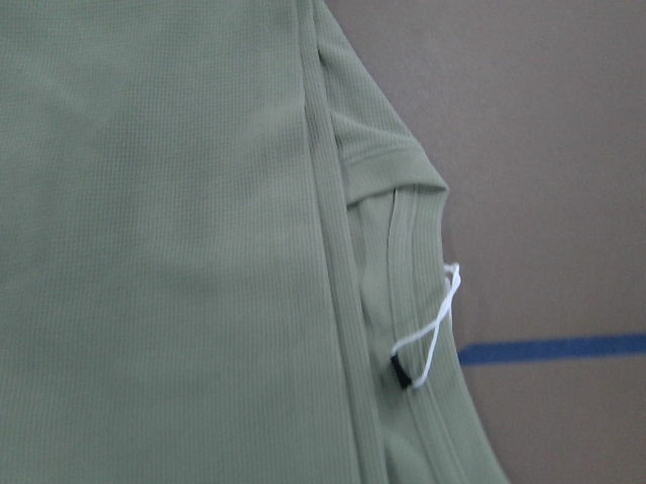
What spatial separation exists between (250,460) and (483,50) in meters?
0.242

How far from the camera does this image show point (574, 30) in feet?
0.882

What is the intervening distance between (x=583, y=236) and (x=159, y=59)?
240 millimetres

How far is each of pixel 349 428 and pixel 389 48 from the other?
200 mm

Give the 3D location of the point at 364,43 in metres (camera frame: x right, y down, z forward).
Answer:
(0.023, -0.111, 0.262)

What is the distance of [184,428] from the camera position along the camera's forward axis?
0.646 feet

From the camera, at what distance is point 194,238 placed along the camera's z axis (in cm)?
22.3

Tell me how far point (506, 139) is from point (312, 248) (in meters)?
0.119

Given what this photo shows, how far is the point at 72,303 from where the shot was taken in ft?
0.697

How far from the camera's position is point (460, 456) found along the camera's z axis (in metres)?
0.195

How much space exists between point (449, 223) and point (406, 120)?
2.39 inches

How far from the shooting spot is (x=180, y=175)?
0.767 ft

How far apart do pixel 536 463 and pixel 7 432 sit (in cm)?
22.4

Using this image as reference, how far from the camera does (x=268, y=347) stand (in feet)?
0.681

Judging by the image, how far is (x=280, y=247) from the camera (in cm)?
22.2

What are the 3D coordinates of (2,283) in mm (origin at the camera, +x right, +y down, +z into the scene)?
(-148, 20, 214)

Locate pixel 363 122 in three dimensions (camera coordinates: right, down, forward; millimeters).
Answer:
(21, -62, 245)

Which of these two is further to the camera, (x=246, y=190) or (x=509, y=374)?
(x=246, y=190)

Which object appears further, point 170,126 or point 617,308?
point 170,126

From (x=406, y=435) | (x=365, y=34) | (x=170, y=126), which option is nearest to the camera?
(x=406, y=435)

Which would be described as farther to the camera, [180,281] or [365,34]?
[365,34]

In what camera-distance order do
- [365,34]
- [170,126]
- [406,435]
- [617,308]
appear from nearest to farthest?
[406,435] → [617,308] → [170,126] → [365,34]

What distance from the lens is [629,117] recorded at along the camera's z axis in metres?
0.253
